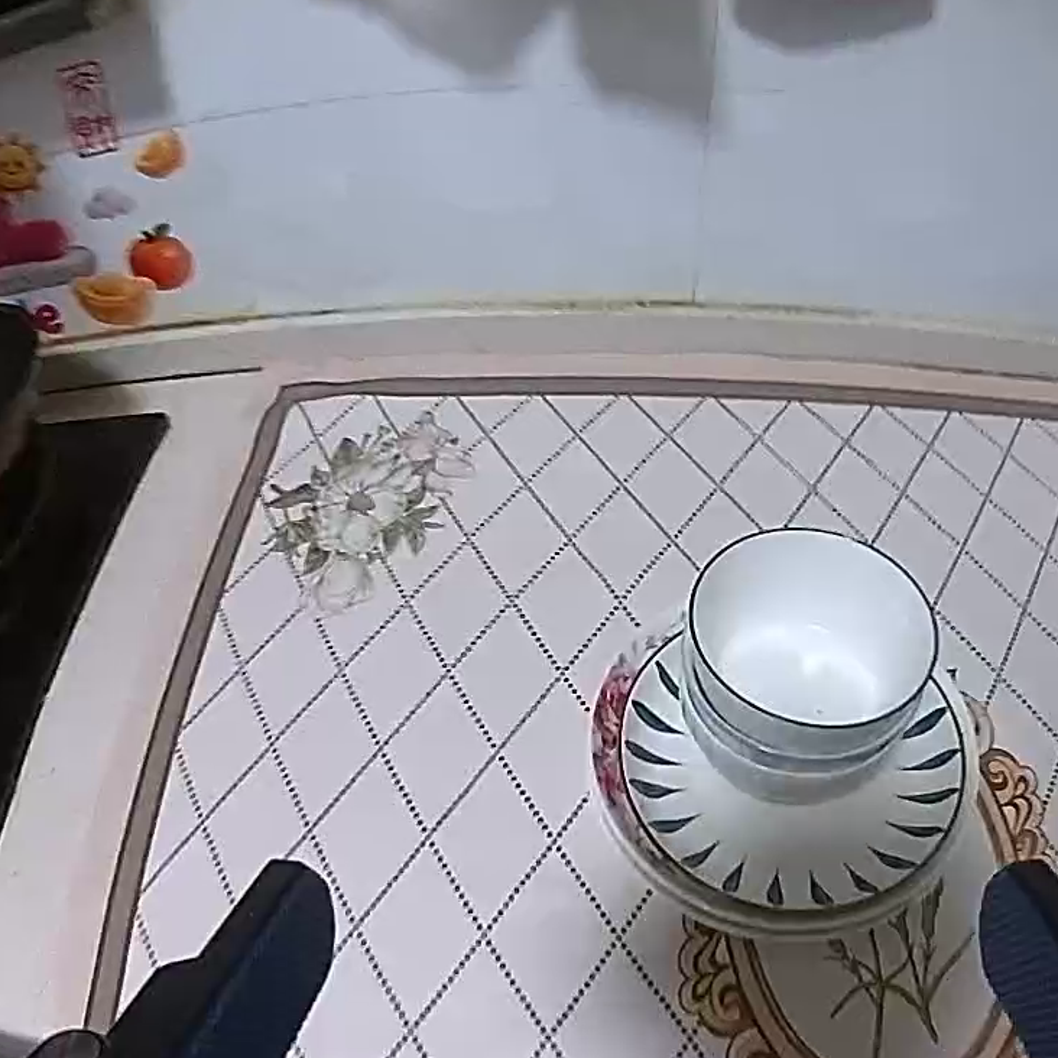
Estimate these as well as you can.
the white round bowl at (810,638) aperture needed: 115 mm
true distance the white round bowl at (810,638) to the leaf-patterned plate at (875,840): 108 mm
